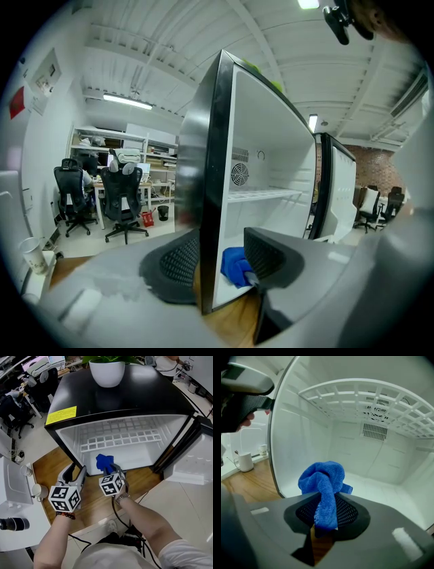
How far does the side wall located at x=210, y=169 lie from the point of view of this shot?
approximately 0.103 m
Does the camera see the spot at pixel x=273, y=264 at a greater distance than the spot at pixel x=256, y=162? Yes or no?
no
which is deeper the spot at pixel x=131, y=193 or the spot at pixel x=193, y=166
the spot at pixel x=131, y=193
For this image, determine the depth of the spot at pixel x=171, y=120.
approximately 3.115 m
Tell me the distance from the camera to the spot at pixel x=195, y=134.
approximately 0.121 m
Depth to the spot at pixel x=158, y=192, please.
approximately 3.260 m
